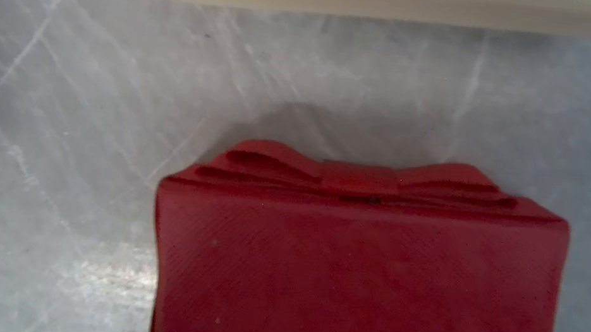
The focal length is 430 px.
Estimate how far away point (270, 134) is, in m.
0.104
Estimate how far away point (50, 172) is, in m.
0.104
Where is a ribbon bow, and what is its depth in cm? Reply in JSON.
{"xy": [266, 164], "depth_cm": 9.3}
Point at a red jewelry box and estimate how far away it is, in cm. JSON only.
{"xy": [359, 290], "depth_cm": 8.6}
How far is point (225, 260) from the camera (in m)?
0.085
